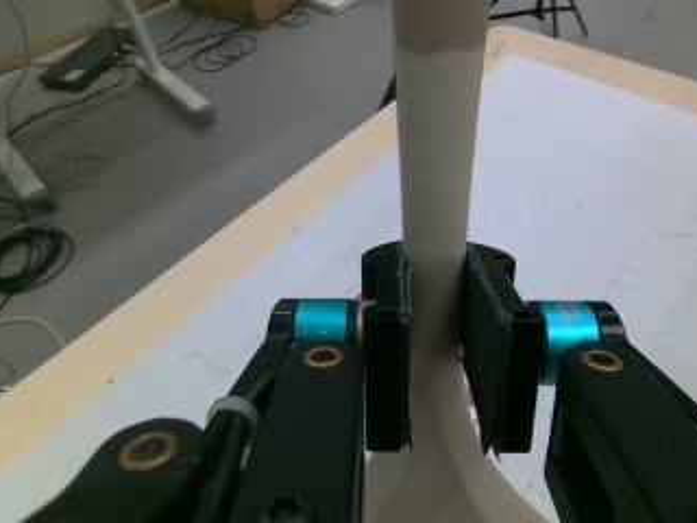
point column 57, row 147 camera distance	166.8 cm
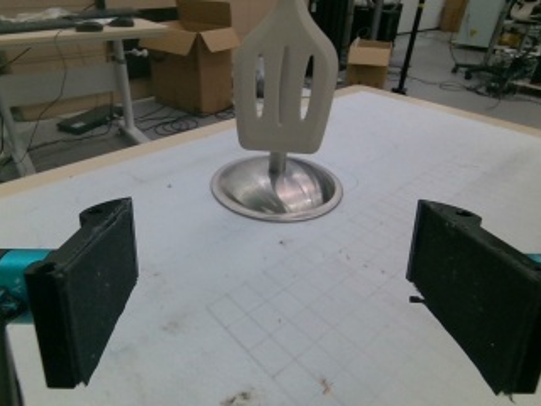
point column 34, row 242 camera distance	31.6 cm
